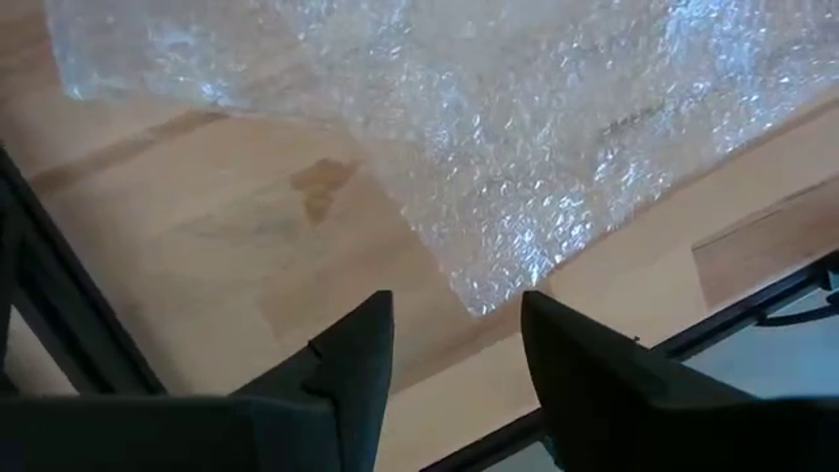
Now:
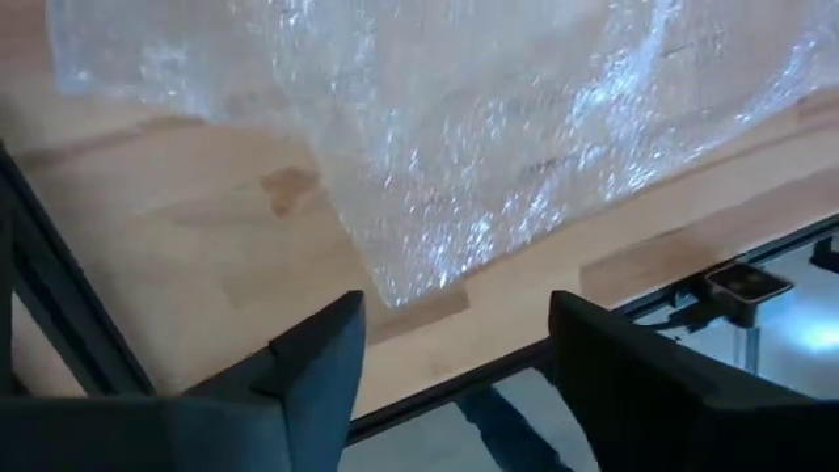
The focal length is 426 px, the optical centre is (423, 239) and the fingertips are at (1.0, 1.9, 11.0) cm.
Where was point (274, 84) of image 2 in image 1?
[302, 62]
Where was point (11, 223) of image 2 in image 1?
[16, 245]
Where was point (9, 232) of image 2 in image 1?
[14, 254]
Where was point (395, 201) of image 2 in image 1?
[463, 182]
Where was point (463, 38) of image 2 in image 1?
out of view
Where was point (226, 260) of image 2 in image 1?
[260, 276]
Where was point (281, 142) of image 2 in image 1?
[312, 131]
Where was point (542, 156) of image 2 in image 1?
[634, 101]
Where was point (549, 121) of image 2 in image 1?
[638, 52]
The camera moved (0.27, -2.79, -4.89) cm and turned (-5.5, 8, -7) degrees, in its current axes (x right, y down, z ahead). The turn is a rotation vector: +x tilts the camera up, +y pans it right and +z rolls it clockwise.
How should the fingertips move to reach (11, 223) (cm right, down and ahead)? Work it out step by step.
In image 1: (16, 245)
Lens distortion: small
Corrected for the turn = (16, 245) rotated by (5.5, -8, 7) degrees = (-116, 139)
Disparity in x = -116 - 11 = -127 px
Pixels from centre = -116 - 423 = -539 px
Depth = (focal length * move right - pixels from centre * move ahead) / disparity = (426 * 0.27 - (-539) * (-4.89)) / (-127) = (115.02 - 2635.71) / (-127) = -2520.69 / (-127) = 19.8 cm
Right of the camera: about -19.4 cm
Down from the camera: about -0.8 cm
From the fingertips = (right, down, depth) - fingertips = (-19.4, -0.8, 19.8) - (1.0, 1.9, 11.0) = (-20.4, -2.7, 8.8) cm
Between the fingers? no
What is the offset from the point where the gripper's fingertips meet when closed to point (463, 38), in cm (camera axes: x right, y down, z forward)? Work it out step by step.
In image 1: out of view, so can't triangulate
Estimated depth: about 24.7 cm
Right of the camera: about 2.4 cm
Down from the camera: about -11.8 cm
From the fingertips = (right, down, depth) - fingertips = (2.4, -11.8, 24.7) - (1.0, 1.9, 11.0) = (1.4, -13.7, 13.7) cm
Between the fingers? no
